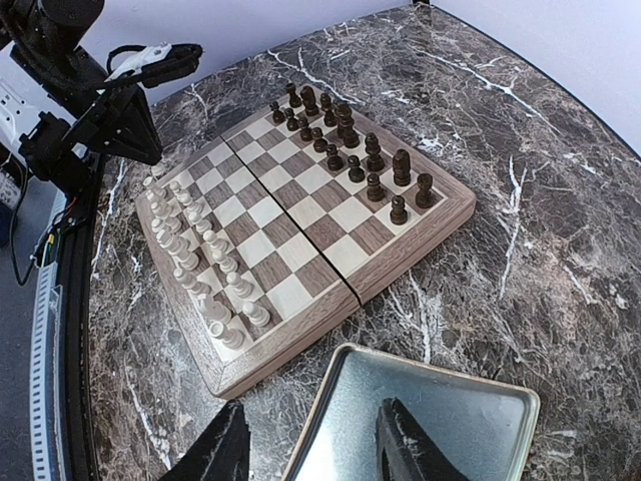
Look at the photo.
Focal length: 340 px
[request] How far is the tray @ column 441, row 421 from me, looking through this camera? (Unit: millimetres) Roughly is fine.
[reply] Approx. 222 mm.
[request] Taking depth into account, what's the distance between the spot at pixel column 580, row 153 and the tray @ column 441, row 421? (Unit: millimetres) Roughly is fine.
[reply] Approx. 332 mm.
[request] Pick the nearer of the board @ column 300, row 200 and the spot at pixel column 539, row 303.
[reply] The spot at pixel column 539, row 303.
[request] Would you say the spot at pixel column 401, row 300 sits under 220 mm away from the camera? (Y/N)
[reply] N.
